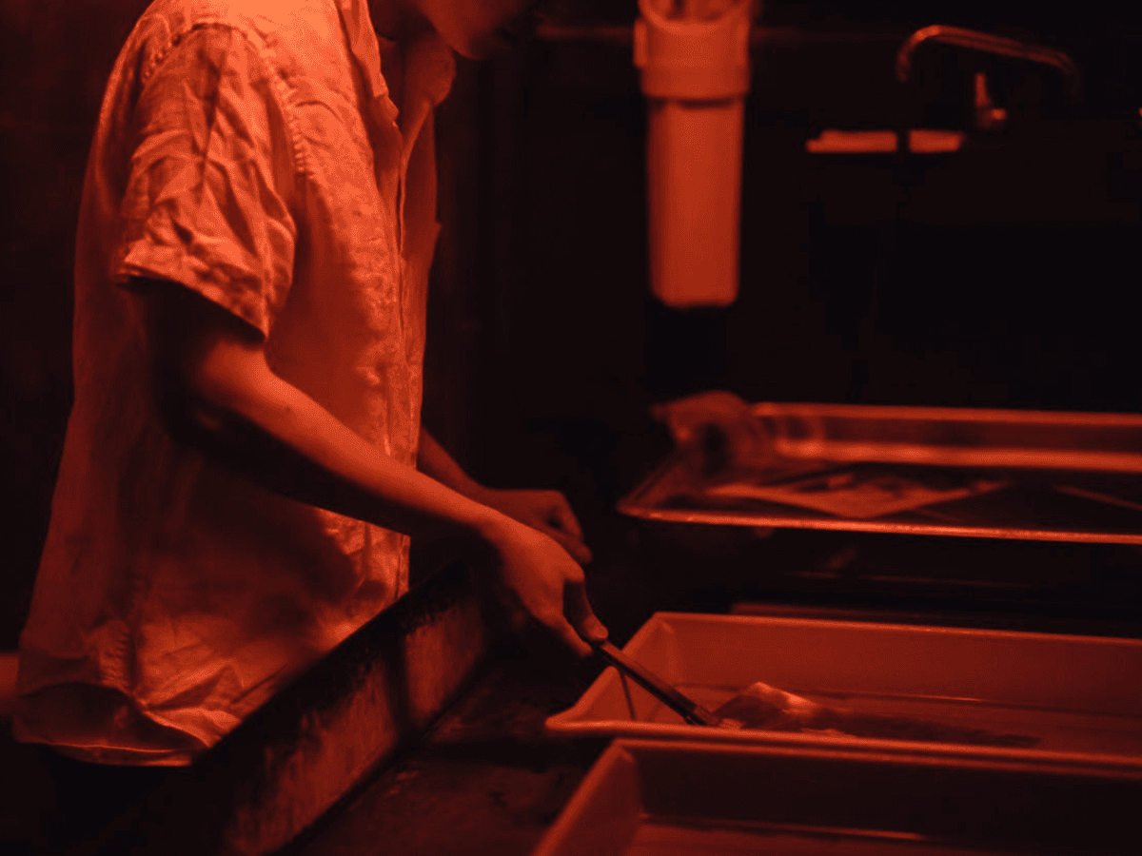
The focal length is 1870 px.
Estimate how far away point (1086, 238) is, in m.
2.719
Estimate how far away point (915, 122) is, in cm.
270.9
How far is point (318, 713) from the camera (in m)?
1.202
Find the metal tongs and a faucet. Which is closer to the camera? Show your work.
Metal tongs: at (657, 686), depth ≈ 136.2 cm
Faucet: at (990, 47), depth ≈ 246.1 cm
Depths: 136.2 < 246.1
Closer: metal tongs
